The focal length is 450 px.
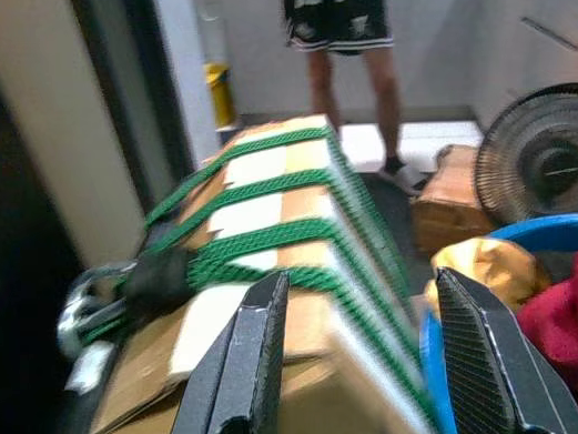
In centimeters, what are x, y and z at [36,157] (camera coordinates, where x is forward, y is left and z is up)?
(90.8, 49.6, 11.7)

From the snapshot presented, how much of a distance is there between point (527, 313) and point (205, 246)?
237 mm

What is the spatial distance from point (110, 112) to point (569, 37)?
3.384 ft

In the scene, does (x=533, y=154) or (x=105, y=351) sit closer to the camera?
(x=105, y=351)

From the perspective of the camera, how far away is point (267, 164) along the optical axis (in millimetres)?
308

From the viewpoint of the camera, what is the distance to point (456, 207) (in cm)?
109.7

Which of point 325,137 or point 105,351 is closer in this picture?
point 105,351

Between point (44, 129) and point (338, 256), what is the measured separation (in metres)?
0.828

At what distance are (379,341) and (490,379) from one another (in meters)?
0.164

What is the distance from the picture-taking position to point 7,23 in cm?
80.4

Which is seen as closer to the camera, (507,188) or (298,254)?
(298,254)

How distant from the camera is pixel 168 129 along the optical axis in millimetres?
952

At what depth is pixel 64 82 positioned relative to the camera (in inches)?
32.51

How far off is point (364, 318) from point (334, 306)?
0.030 meters

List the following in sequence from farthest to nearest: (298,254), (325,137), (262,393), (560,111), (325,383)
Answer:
1. (560,111)
2. (325,137)
3. (298,254)
4. (325,383)
5. (262,393)

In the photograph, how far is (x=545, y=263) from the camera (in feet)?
1.213

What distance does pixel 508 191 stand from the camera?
2.777ft

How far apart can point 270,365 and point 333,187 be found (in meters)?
0.208

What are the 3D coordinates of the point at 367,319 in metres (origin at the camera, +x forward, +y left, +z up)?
(0.222, -0.040, -0.051)

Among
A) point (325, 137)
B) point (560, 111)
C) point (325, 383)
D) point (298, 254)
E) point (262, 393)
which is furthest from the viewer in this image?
point (560, 111)

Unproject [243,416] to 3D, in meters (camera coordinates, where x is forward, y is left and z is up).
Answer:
(0.066, 0.007, -0.029)

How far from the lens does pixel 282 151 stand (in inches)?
12.60

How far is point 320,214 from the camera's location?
0.810 feet
